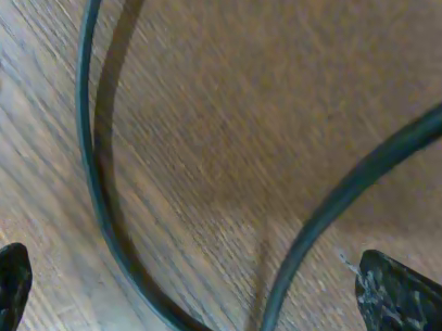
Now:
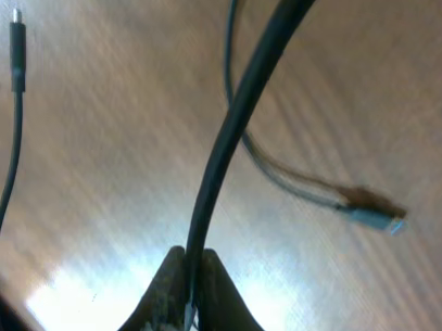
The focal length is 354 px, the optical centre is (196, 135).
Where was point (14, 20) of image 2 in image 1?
out of view
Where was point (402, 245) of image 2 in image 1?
out of view
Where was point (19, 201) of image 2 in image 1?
out of view
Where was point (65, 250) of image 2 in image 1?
out of view
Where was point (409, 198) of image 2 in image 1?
out of view
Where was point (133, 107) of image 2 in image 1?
out of view
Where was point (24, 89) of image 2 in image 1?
out of view
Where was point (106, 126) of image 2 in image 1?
out of view
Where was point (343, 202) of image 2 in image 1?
out of view
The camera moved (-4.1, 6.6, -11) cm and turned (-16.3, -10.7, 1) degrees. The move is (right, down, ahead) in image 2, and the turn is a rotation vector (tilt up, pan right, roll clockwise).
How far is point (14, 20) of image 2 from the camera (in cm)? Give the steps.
Match in image 1: out of view, so can't triangulate
Depth ≈ 26.1 cm
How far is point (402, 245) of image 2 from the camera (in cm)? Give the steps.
Match in image 1: out of view, so can't triangulate
Depth ≈ 24.9 cm
